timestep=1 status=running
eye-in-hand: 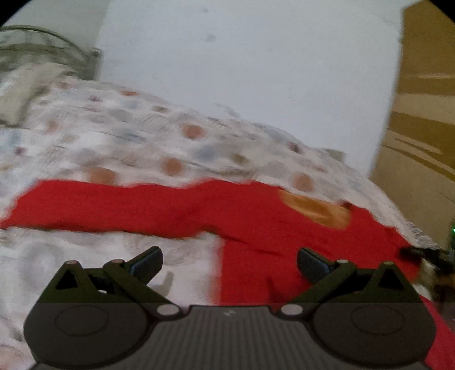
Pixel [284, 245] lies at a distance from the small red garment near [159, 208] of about eighteen centimetres.
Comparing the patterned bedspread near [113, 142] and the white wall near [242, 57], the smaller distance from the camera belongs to the patterned bedspread.
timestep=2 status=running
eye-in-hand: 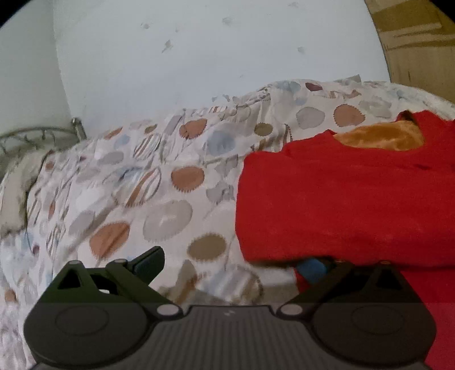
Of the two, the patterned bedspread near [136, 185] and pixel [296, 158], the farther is the patterned bedspread near [136, 185].
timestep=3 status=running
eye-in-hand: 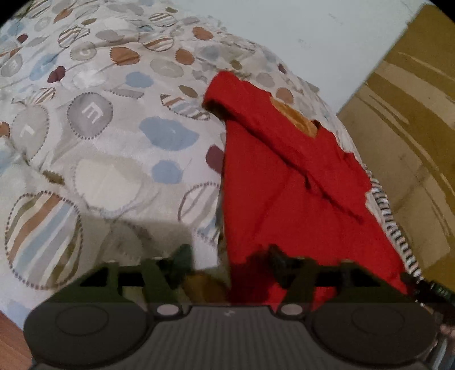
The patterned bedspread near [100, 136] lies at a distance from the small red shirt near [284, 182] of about twenty-three centimetres.
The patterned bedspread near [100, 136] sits eighteen centimetres from the camera.
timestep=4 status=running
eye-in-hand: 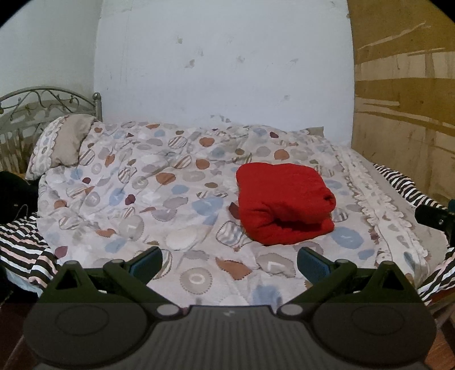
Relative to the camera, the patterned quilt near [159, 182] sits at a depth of sixty-two centimetres.
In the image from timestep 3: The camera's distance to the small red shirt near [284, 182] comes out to twenty-eight centimetres.
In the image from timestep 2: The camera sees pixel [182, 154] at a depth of thirty-seven centimetres.
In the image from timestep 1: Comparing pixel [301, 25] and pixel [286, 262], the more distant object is pixel [301, 25].
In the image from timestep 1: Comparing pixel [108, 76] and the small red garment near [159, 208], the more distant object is pixel [108, 76].
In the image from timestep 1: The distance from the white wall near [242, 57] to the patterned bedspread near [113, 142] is one hundred eighteen centimetres.
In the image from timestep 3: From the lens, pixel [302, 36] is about one hundred eight centimetres away.
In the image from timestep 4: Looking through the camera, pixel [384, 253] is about thirty centimetres away.
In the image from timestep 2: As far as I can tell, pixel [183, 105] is one hundred twenty-four centimetres from the camera.
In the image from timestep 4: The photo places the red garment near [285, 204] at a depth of thirty-six centimetres.
